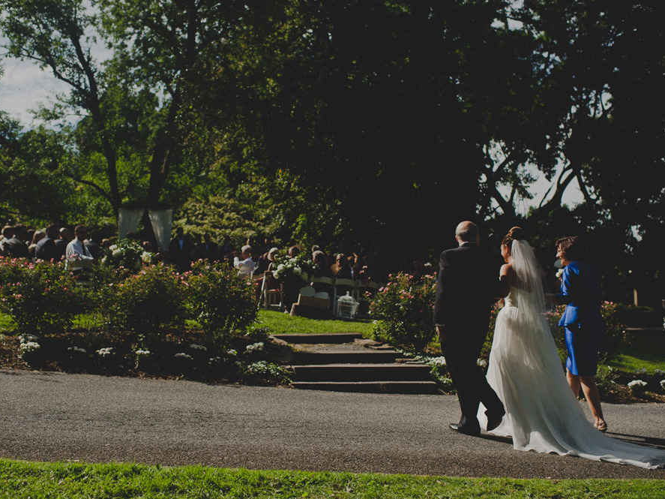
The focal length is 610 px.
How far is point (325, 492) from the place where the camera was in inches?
164

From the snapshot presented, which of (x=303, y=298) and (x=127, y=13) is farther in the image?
(x=127, y=13)

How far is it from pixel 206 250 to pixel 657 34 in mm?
15896

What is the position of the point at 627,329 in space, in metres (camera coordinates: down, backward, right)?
(2.23, -17.23, 8.30)

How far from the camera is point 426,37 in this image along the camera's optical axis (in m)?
20.2

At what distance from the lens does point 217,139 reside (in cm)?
2333

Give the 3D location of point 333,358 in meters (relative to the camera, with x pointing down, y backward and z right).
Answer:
(1.80, -10.03, 0.01)

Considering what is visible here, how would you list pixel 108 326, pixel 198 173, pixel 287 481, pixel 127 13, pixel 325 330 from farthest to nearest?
pixel 198 173 > pixel 127 13 > pixel 325 330 > pixel 108 326 > pixel 287 481

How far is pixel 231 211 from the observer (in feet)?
94.8

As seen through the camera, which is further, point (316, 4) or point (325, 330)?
point (316, 4)

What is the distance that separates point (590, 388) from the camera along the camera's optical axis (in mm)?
6628

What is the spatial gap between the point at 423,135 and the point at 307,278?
8.77 m

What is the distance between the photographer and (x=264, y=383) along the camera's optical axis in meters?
8.66

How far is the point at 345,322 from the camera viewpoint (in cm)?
1349

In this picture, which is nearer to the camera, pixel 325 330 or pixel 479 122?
pixel 325 330

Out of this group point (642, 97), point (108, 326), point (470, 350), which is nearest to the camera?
point (470, 350)

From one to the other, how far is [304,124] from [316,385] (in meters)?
13.4

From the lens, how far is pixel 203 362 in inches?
354

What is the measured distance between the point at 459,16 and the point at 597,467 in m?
18.1

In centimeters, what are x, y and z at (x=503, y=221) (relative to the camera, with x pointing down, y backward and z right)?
(-107, -2343, 656)

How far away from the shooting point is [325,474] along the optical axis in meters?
4.48

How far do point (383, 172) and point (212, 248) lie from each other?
22.1ft

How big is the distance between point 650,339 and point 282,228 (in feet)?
48.6
